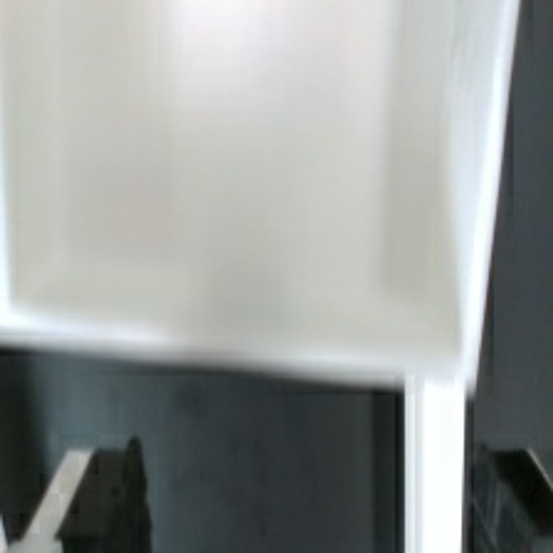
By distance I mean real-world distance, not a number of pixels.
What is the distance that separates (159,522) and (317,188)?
14.5cm

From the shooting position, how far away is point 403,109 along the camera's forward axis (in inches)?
8.11

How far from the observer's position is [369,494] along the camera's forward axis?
236 mm

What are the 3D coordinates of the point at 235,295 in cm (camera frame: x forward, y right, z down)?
(21.7, -2.5, 0.7)

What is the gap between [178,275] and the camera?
215 mm

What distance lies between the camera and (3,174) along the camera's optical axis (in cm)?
20.5

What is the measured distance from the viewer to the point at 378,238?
0.21 meters

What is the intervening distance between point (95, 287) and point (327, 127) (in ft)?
0.44

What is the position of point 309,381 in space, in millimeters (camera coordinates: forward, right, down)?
(226, 17, 36)

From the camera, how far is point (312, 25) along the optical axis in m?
0.20

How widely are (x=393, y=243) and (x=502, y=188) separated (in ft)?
0.20

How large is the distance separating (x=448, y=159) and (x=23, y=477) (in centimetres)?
26.2

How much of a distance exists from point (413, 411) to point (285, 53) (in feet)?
0.41

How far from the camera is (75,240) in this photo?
0.690ft

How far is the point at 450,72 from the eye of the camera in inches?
8.02

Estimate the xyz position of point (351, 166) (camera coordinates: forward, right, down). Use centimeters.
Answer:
(21.0, 3.8, -3.2)

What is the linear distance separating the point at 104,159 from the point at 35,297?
59 millimetres

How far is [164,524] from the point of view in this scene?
235mm
